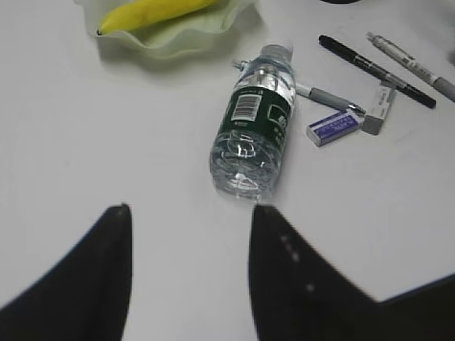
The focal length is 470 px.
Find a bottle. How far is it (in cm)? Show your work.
Location: (255, 125)
Opposite edges: (224, 114), (289, 128)
Size in pixels = √((289 − 224)² + (128 − 114)²) = 66 px
Real size ≈ 5.7 cm
Depth = focal length × real size ÷ size in pixels = 470 × 5.7 ÷ 66 = 40.6 cm
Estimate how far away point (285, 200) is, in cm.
40.3
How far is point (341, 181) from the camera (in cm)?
41.2
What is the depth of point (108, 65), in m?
0.537
